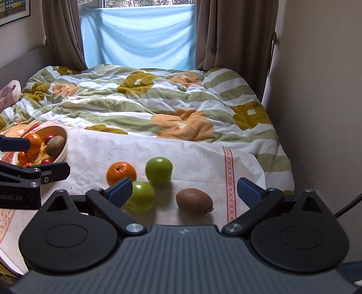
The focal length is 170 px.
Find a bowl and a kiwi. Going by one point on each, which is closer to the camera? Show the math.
Bowl: at (64, 144), depth ≈ 34.8 cm
Kiwi: at (194, 202), depth ≈ 25.2 cm
Compare the depths: 25.2 < 34.8
Closer to the camera: kiwi
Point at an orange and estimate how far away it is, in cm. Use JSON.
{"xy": [121, 173], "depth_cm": 28.3}
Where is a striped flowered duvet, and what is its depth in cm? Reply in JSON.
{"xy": [144, 102], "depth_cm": 87.5}
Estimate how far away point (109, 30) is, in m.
1.261
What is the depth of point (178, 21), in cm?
120.5
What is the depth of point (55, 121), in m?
0.791
